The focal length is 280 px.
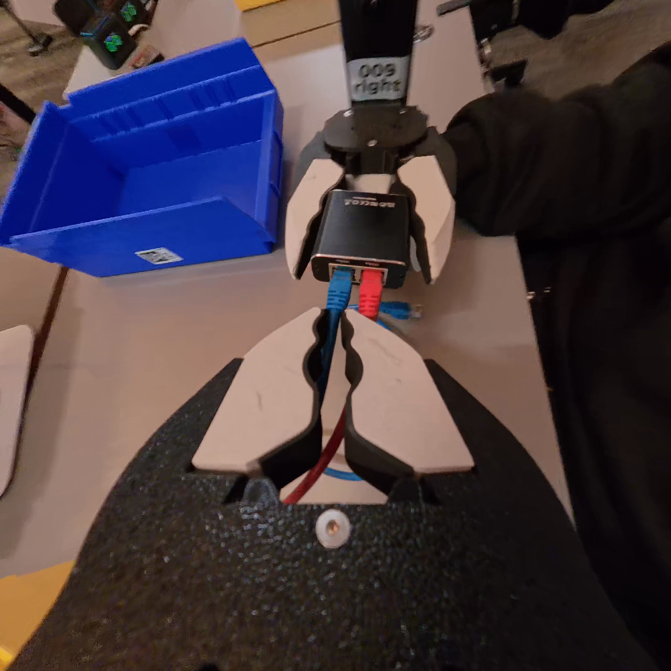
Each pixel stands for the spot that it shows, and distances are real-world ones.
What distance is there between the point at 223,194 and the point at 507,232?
34.9cm

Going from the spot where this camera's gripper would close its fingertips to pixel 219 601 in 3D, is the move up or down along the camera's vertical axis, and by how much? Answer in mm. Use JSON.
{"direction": "down", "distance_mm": 50}

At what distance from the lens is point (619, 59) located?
113.8cm

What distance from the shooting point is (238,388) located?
0.08 meters

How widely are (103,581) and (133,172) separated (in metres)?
0.56

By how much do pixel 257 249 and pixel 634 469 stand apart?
383mm

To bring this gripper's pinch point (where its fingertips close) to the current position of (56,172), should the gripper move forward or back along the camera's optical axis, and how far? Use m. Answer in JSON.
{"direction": "forward", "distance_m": 0.213}

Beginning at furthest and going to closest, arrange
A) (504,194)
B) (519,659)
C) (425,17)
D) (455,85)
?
(425,17) → (455,85) → (504,194) → (519,659)

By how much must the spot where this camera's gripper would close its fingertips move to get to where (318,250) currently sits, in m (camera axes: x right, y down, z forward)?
(-0.009, -0.035, 0.010)

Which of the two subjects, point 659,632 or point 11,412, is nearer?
point 659,632

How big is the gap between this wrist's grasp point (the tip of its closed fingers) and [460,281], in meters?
0.19

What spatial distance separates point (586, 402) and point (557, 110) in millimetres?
238

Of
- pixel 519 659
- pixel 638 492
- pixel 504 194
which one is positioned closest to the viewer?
pixel 519 659

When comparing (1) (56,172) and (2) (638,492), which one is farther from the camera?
(1) (56,172)

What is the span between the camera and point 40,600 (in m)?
0.21

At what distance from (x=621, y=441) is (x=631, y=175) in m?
0.21

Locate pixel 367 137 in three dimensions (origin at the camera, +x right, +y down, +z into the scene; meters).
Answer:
(0.022, -0.137, 0.195)

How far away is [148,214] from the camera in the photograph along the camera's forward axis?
25.4 centimetres

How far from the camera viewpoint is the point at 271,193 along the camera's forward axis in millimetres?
306

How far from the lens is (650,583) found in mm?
206

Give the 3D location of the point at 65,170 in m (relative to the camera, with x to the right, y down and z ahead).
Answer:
(-0.352, -0.215, 0.368)

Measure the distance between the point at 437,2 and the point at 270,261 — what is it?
44.7 centimetres

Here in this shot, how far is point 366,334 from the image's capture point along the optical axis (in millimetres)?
107

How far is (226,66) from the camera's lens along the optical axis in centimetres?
32.1

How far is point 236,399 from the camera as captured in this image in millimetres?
79

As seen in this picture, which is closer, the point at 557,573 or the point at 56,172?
the point at 557,573

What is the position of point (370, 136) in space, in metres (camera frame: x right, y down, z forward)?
(0.025, -0.137, 0.194)
